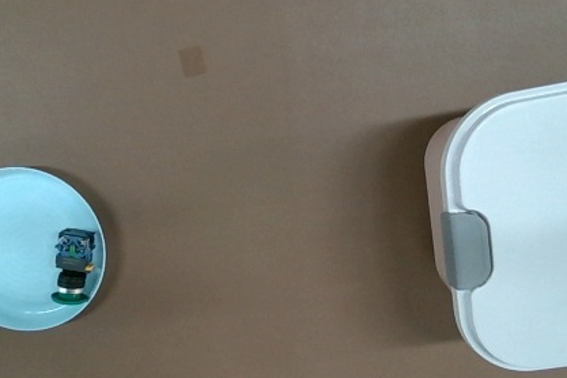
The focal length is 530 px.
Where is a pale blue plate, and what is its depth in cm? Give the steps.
Location: (3, 220)
Endpoints: (21, 167), (21, 329)
Size in pixels = 329 - 167 = 162 px
Real size ≈ 18.3 cm
Depth = focal length × real size / size in pixels = 530 × 18.3 / 162 = 59.9 cm
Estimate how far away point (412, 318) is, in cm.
59.4
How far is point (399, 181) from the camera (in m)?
0.570
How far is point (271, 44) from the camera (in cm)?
54.9
